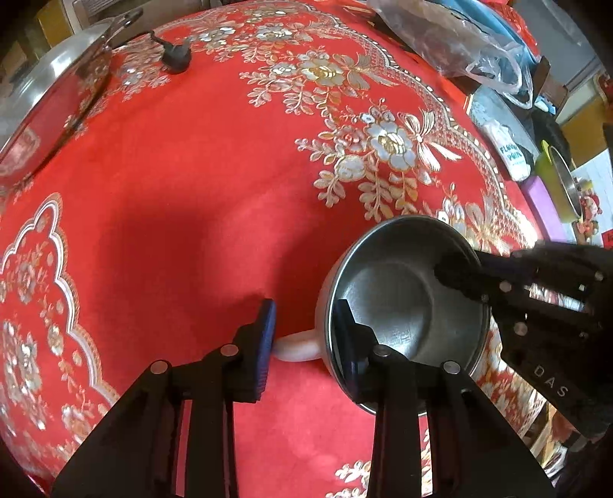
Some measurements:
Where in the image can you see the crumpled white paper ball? The camera can't see the crumpled white paper ball from here.
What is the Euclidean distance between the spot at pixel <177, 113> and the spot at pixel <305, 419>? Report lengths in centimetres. About 25.1 centimetres apart.
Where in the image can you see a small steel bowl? <399, 303>
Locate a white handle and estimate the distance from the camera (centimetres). <297, 347>, 11.1 centimetres
